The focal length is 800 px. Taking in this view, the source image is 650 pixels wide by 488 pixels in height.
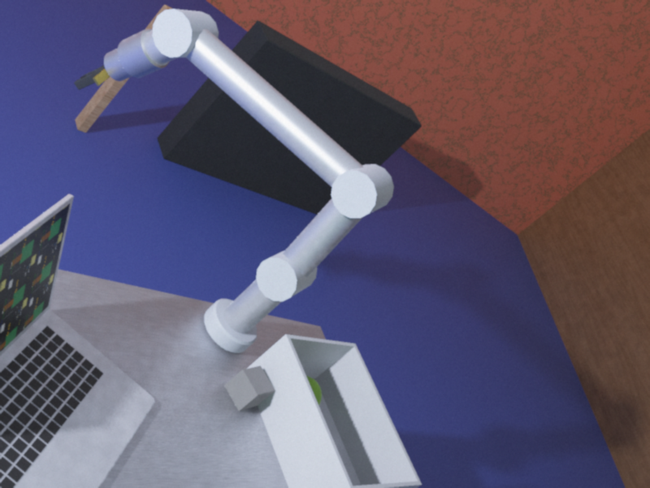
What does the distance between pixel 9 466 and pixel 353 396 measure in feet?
2.314

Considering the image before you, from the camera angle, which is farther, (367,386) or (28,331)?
(367,386)

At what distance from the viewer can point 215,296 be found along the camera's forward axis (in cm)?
266.0

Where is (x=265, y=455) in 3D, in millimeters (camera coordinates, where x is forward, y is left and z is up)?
(1377, 103, -362)

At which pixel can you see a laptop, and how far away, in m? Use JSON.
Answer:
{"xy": [55, 375], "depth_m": 1.155}

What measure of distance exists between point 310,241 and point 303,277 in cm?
7.6

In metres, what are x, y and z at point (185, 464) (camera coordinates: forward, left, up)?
(1.238, 0.215, -0.339)

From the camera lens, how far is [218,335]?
1467mm

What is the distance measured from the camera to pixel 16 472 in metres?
1.013

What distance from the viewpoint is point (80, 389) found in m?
1.172

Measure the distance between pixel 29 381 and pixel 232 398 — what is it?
0.390 metres

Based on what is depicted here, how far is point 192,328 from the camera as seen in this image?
57.49 inches

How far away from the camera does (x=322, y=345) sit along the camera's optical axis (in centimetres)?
151.1

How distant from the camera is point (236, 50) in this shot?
281.8 cm

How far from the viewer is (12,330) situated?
3.662 ft

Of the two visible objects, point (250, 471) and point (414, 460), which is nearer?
point (250, 471)

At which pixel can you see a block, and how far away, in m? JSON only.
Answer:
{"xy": [249, 388], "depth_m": 1.386}

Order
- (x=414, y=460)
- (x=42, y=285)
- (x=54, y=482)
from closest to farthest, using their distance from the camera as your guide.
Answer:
(x=54, y=482), (x=42, y=285), (x=414, y=460)

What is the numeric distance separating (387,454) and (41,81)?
1927 mm
